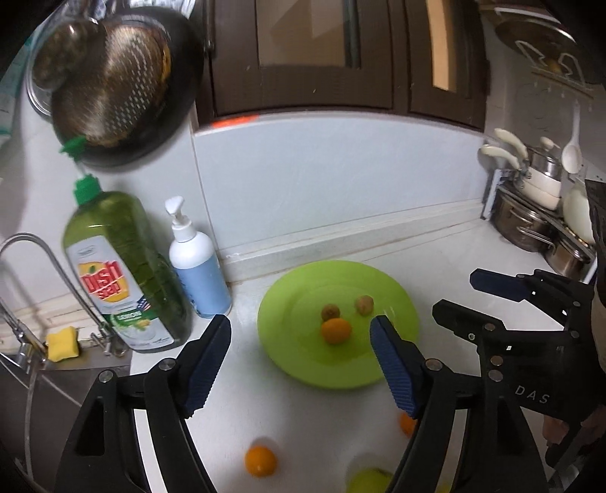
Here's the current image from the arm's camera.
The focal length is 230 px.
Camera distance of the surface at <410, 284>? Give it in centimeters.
About 37.0cm.
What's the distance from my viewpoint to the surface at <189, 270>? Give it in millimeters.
It's 256mm away.
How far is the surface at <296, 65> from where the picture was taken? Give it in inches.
11.3in from the camera.
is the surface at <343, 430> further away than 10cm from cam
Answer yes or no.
yes
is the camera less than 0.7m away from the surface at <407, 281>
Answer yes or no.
yes
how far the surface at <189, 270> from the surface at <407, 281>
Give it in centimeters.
Around 34.3cm, point to point.
